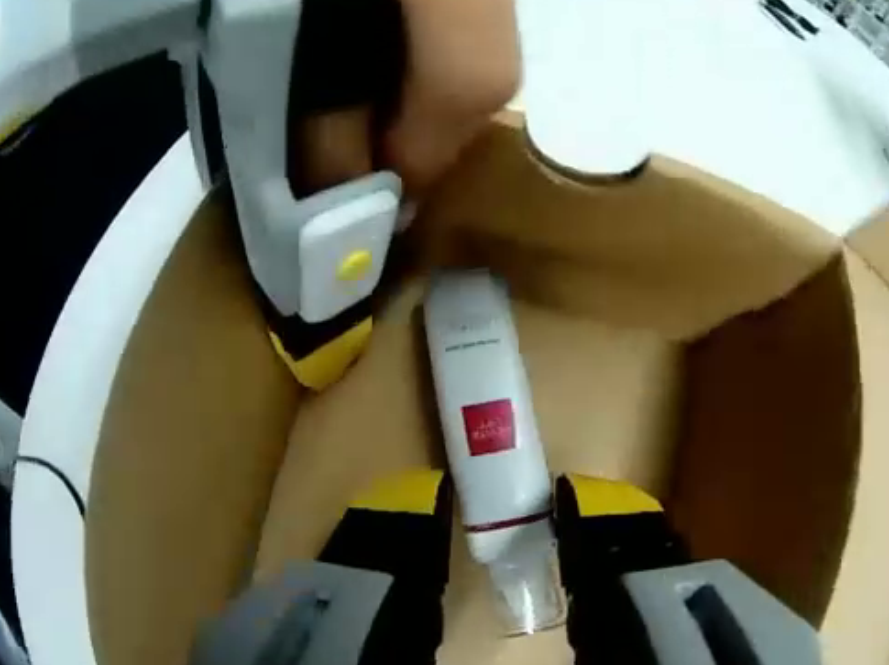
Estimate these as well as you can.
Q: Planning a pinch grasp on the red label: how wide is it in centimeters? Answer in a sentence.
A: A grasp on the red label requires a jaw opening of about 1.4 cm.
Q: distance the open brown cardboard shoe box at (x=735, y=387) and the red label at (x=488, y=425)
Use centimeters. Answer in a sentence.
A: Taking depth into account, the open brown cardboard shoe box and the red label are 8.8 cm apart.
